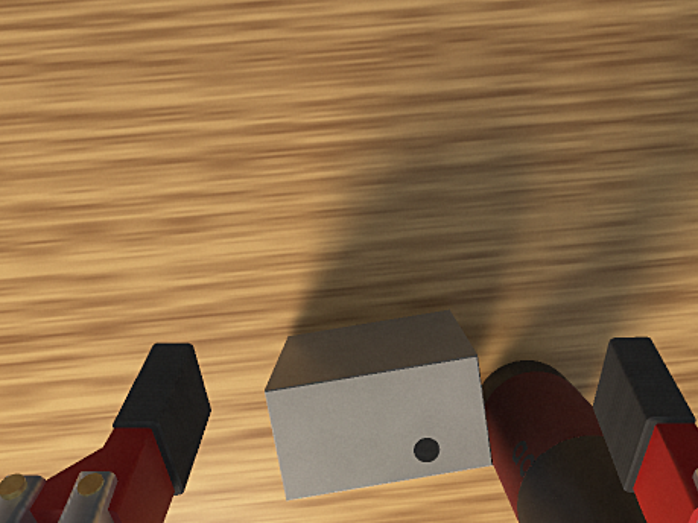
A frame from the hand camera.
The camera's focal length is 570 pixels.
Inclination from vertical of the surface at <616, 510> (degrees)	23
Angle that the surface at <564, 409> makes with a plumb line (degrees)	0
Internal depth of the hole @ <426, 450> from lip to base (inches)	0.3
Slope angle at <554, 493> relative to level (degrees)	67
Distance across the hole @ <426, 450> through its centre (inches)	0.4
